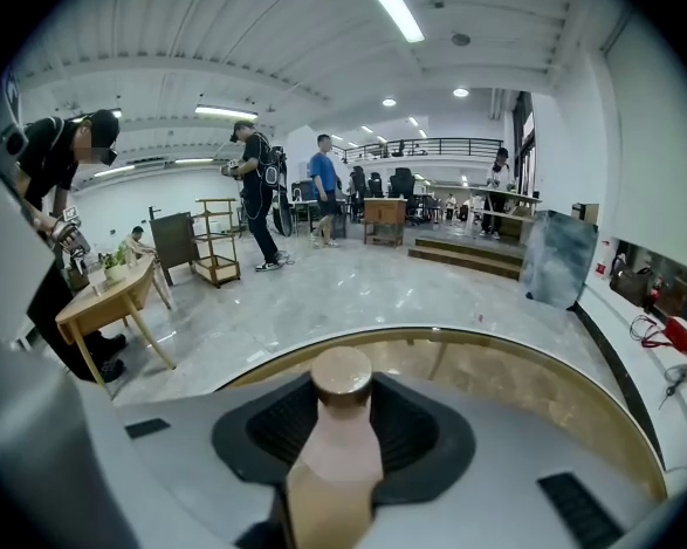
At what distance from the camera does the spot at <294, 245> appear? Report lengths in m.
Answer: Roughly 3.00 m.
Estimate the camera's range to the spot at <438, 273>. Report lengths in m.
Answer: That's 1.70 m.
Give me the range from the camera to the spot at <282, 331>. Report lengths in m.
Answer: The camera is 0.92 m from the spot at <282, 331>.
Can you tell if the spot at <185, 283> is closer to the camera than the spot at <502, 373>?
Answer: no
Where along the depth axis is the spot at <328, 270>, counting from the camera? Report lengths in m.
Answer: Maybe 1.79 m.
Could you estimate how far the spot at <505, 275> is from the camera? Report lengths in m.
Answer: The depth is 1.61 m.
